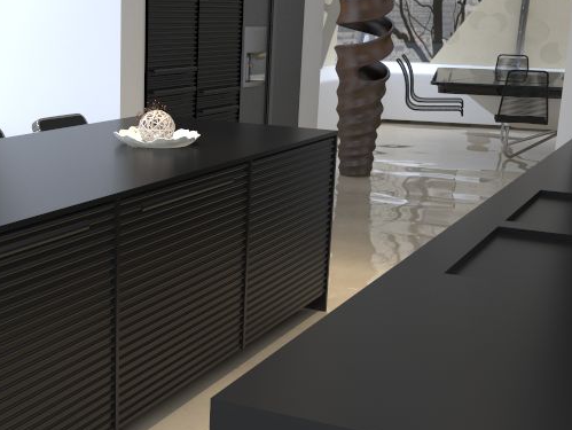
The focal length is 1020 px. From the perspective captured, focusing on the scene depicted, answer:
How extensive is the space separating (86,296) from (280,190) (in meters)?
1.43

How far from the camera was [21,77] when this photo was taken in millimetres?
5885

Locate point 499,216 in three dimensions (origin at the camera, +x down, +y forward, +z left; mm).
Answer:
(6, 2868, -582)

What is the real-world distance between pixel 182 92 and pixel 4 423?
12.7 feet

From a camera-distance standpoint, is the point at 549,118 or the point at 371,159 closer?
the point at 371,159

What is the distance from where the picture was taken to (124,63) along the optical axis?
563cm

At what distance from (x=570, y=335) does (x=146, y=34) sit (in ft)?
14.3

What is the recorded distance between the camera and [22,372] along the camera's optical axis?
2.62m

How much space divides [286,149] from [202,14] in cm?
250

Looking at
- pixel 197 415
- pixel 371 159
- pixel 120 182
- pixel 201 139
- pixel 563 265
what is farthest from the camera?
pixel 371 159

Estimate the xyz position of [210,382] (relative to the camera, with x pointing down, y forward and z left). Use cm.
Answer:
(64, 385, 29)

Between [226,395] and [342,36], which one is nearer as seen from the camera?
[226,395]

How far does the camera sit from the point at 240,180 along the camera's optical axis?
3.79 metres

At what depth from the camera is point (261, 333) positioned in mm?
4166

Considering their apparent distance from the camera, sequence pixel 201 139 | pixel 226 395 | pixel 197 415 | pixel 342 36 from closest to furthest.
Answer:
pixel 226 395 → pixel 197 415 → pixel 201 139 → pixel 342 36

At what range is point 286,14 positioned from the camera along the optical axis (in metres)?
7.48

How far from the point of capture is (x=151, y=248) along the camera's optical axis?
3.21 metres

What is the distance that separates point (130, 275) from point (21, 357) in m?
0.57

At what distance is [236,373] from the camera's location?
396cm

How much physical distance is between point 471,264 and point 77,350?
116 centimetres

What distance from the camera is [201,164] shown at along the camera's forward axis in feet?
11.7

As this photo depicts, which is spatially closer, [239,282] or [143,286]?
[143,286]

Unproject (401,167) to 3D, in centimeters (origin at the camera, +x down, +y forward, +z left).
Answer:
(-42, 942, -104)
